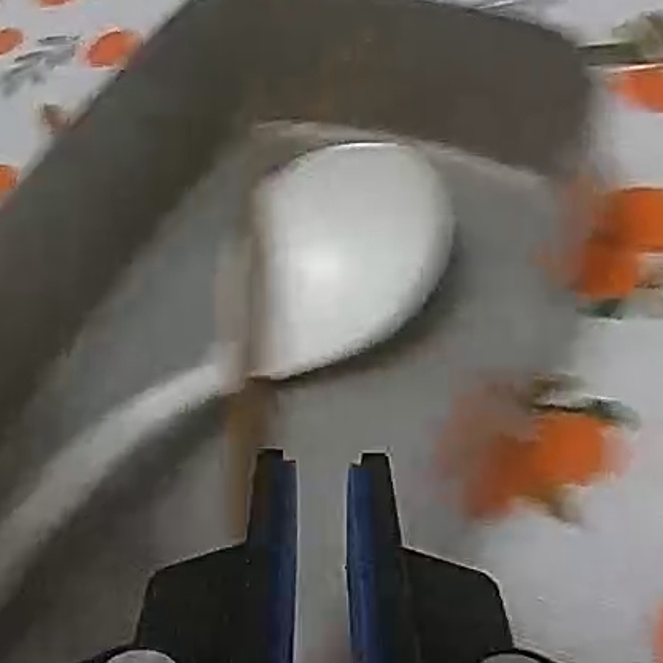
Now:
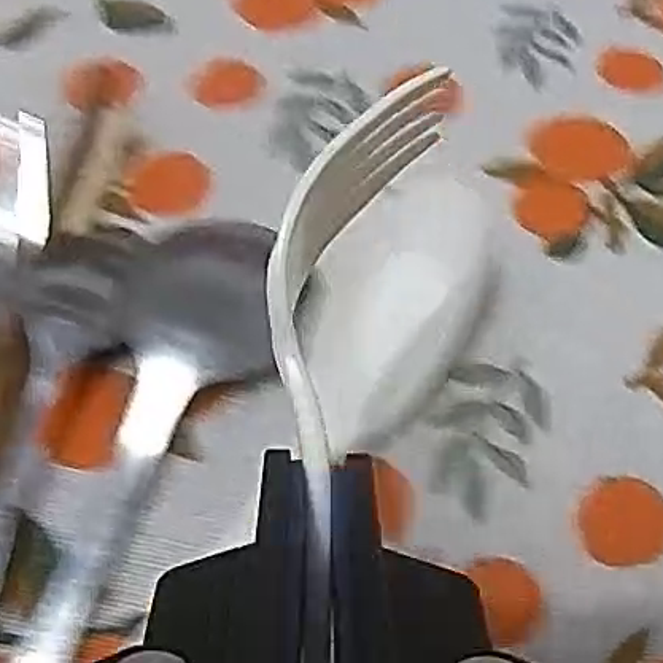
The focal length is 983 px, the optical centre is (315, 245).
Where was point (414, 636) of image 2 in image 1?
on the gripper
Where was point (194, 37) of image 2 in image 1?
out of view
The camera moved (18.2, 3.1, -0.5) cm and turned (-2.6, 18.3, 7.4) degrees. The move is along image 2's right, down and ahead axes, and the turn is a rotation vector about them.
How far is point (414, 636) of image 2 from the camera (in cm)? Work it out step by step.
In image 1: it moves with the camera, so can't triangulate
Estimated depth: about 8.8 cm
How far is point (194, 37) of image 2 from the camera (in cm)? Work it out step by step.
In image 1: out of view, so can't triangulate
Estimated depth: about 27.7 cm
